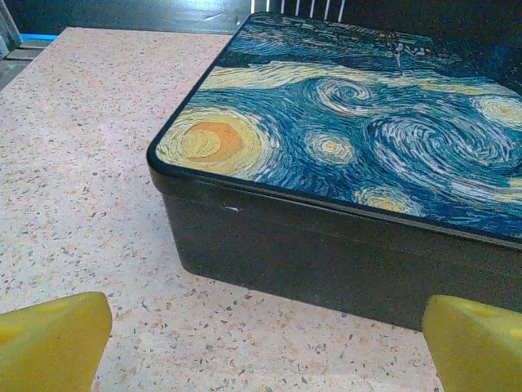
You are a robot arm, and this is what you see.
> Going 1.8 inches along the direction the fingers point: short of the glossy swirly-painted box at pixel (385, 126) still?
yes
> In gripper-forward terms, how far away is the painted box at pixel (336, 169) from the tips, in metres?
0.049 metres in the pointing direction.
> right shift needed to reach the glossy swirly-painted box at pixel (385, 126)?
yes
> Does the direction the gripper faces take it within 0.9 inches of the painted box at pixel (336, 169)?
no
